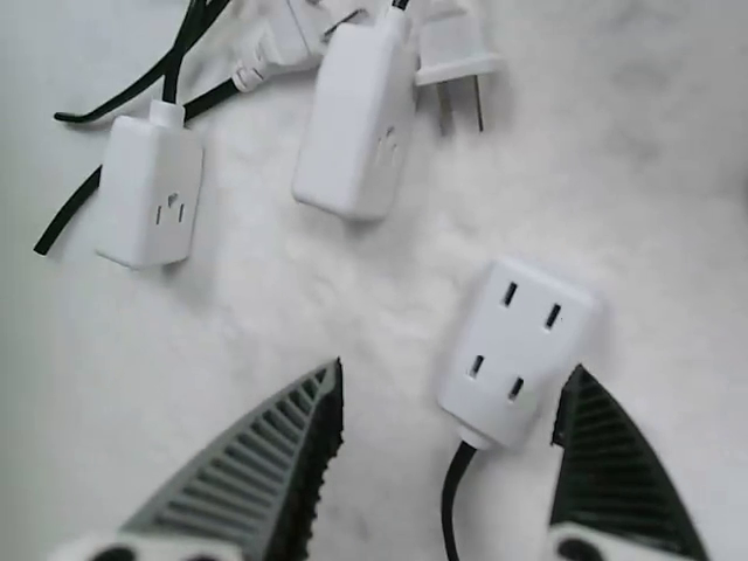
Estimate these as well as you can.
**Question:** What would you say the width of the white outlet socket is?
**Answer:** 2.8cm

**Question:** The length of the white outlet socket is what?
**Answer:** 4.9cm

**Question:** What's the depth of the loose two-prong plug in this frame?
**Answer:** 13.7cm

**Question:** depth of the white outlet socket
**Answer:** 14.5cm

**Question:** Give me the direct distance from the white outlet socket near column 514, row 348 to the loose two-prong plug near column 456, row 56.
**Answer:** 7.8cm

